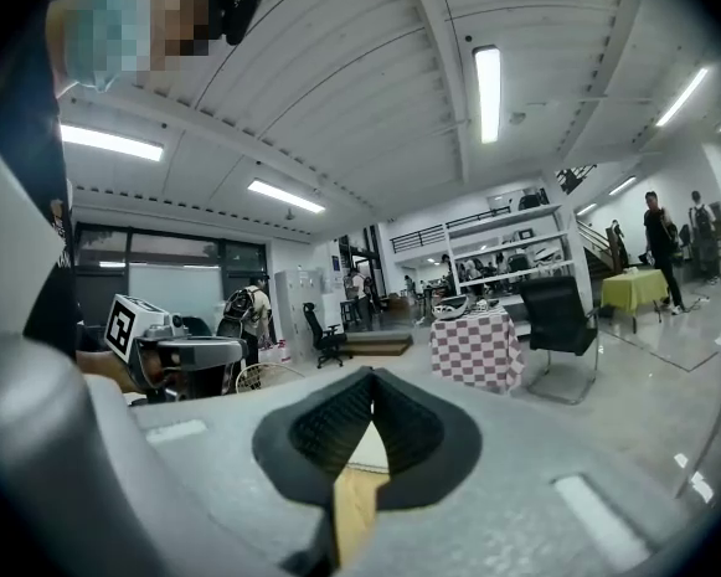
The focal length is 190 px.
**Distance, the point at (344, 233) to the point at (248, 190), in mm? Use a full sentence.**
The point at (344, 233) and the point at (248, 190) are 2279 mm apart.

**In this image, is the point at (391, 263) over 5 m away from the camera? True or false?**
true

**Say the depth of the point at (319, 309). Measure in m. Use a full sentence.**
The distance between the lens and the point at (319, 309) is 4.033 m.

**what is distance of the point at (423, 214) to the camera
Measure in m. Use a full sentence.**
Looking through the camera, the point at (423, 214) is about 7.118 m away.

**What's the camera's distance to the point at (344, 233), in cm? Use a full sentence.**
Looking through the camera, the point at (344, 233) is about 424.2 cm away.

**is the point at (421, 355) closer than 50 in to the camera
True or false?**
false

